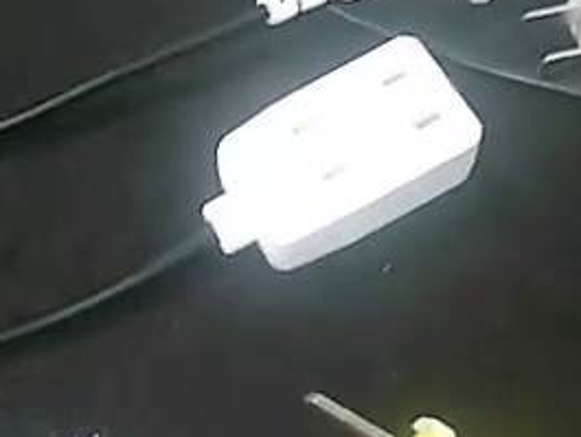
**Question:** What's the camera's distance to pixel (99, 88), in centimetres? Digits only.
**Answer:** 22.8

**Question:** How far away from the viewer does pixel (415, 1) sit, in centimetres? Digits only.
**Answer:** 24.4

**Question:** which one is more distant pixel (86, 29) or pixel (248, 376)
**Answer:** pixel (86, 29)

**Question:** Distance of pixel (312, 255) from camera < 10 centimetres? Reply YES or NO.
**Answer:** NO

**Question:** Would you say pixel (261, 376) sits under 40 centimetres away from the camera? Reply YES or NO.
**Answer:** YES

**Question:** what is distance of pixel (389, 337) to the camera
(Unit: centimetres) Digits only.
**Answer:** 20.8

